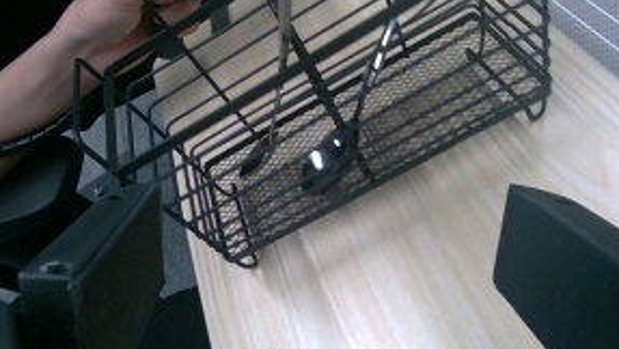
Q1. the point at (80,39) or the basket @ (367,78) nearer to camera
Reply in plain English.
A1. The basket @ (367,78) is in front.

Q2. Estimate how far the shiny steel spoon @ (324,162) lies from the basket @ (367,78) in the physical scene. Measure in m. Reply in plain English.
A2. I get 0.05m.

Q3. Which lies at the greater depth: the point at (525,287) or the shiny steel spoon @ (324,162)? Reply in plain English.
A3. The farther one is the shiny steel spoon @ (324,162).

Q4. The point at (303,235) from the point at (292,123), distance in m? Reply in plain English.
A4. It's about 0.09m.

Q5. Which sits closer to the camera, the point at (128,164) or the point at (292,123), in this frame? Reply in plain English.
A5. The closer one is the point at (128,164).

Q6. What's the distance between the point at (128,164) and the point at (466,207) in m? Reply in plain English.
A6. Estimated: 0.18m.

